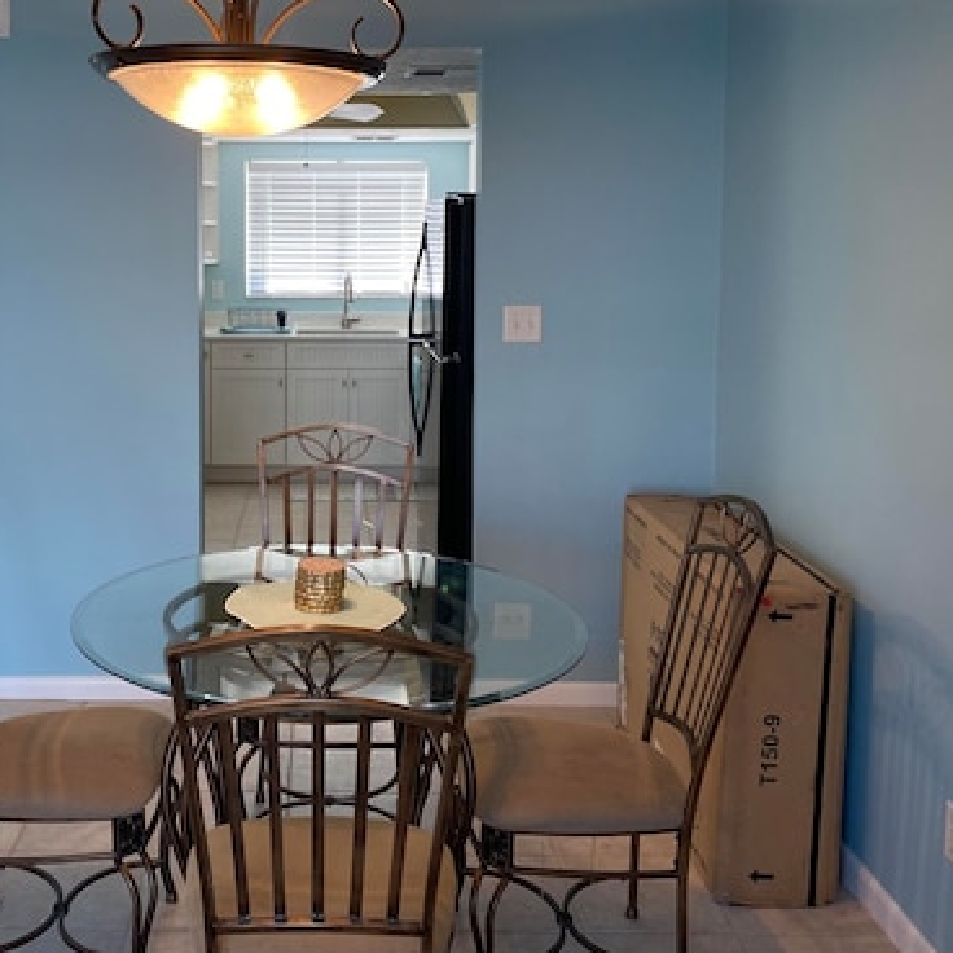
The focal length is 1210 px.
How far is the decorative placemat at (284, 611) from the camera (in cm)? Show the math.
Opposite edges: (224, 604), (405, 606)
True size ≈ 36.9 cm
Size in the image = √((405 - 224)² + (606 - 604)²) = 181 px
Depth = focal length · true size / size in the image = 1210 · 36.9 / 181 = 246.7 cm
